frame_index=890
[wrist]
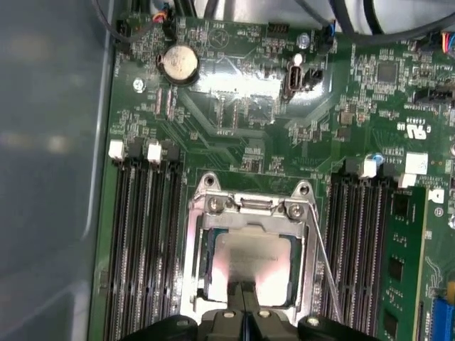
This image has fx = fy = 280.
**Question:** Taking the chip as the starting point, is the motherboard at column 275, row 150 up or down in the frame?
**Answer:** down

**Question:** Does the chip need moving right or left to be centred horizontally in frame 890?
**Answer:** left

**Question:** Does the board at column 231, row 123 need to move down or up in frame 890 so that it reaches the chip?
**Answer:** up

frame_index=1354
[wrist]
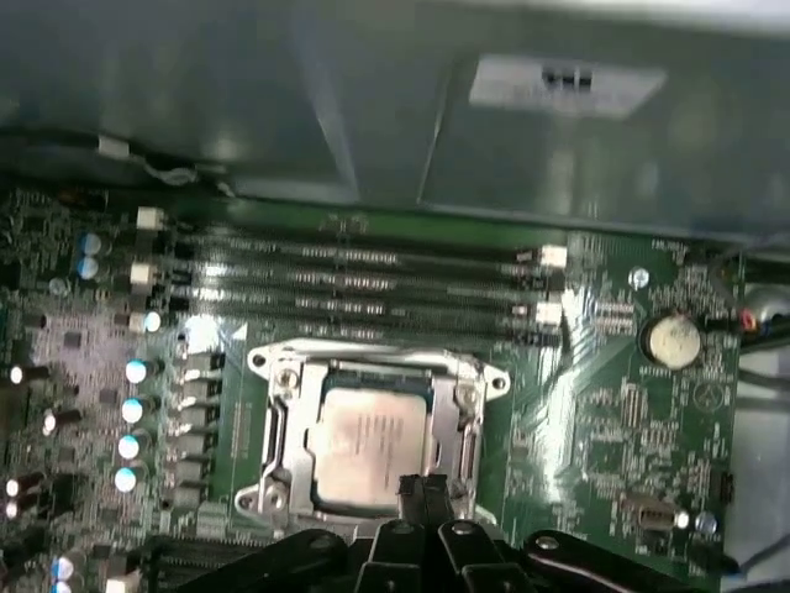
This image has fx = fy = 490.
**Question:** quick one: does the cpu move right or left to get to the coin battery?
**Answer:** right

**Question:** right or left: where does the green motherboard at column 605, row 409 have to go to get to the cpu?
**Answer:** left

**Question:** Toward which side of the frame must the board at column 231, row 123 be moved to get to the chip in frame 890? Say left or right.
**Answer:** right

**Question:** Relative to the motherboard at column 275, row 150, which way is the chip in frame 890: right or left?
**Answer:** right

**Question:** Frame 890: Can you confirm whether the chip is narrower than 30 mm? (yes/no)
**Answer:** yes

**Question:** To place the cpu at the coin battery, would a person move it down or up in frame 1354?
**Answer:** up

